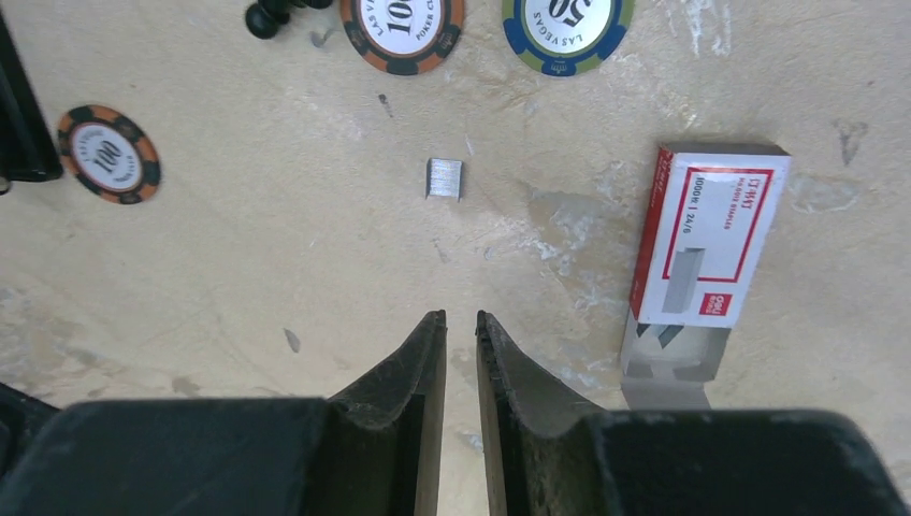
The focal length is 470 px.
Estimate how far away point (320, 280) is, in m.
0.206
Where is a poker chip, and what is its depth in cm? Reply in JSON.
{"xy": [109, 155], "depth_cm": 18.3}
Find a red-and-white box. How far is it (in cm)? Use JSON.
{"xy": [719, 180], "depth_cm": 15.1}
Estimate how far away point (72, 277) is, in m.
0.221
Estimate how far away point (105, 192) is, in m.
0.191
